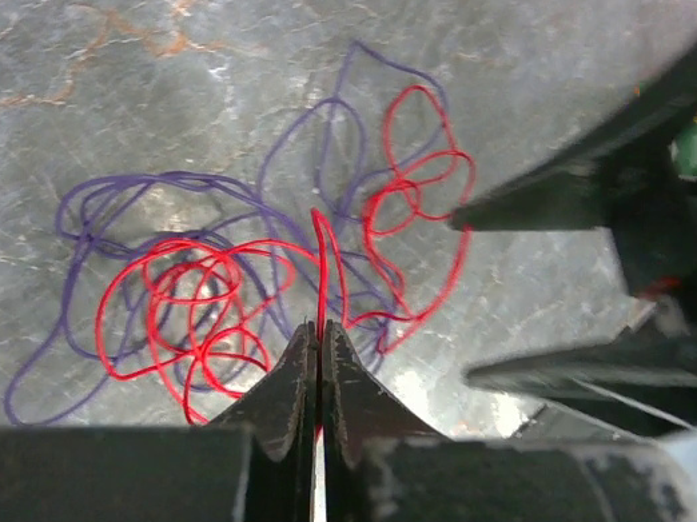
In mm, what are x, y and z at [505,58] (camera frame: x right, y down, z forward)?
(94, -122, 319)

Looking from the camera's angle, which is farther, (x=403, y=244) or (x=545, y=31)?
(x=545, y=31)

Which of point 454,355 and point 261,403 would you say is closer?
point 261,403

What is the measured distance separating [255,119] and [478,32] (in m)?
0.154

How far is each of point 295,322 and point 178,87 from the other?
11.7 cm

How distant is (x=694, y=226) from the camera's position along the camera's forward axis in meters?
0.200

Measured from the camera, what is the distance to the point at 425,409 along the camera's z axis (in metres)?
0.086

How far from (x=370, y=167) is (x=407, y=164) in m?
0.026

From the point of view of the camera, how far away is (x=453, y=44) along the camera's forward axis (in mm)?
293

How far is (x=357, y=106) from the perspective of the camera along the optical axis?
0.849ft

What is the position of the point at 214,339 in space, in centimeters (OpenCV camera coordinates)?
(-5.9, 3.5, 22.7)

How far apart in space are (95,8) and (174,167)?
6.3cm

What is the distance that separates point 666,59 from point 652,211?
290 mm

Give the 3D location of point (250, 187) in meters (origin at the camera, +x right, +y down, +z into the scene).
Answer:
(-0.043, -0.032, 0.230)

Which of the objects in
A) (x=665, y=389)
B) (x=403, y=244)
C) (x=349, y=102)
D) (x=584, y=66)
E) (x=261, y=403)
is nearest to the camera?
(x=261, y=403)

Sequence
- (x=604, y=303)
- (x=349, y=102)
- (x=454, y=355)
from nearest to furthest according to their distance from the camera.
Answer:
(x=349, y=102) → (x=454, y=355) → (x=604, y=303)

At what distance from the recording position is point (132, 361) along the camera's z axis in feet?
0.682

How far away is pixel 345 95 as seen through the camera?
0.834 feet

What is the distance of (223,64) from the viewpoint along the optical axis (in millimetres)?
216

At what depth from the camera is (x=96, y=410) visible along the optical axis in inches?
7.94

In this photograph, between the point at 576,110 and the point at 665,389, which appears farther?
the point at 576,110

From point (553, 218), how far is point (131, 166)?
0.605 ft

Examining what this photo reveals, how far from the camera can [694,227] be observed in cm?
20.0
